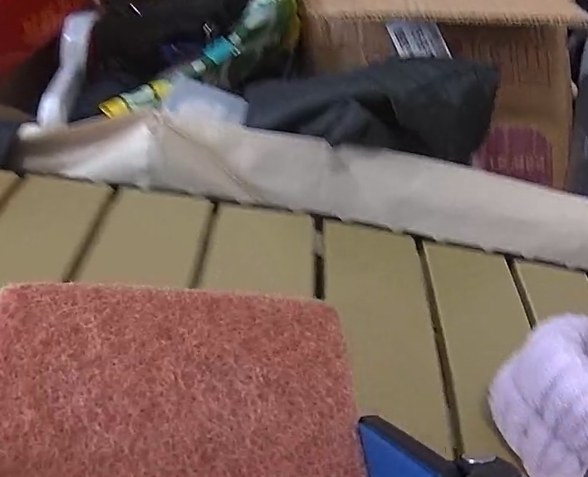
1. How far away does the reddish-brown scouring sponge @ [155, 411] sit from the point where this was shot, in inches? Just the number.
5.1
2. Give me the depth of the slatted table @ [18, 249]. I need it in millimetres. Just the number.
297
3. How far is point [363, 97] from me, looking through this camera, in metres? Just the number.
0.377
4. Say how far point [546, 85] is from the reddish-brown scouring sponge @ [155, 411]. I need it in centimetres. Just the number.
46.5
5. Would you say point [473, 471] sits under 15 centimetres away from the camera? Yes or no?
yes
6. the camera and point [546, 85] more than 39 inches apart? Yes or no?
no
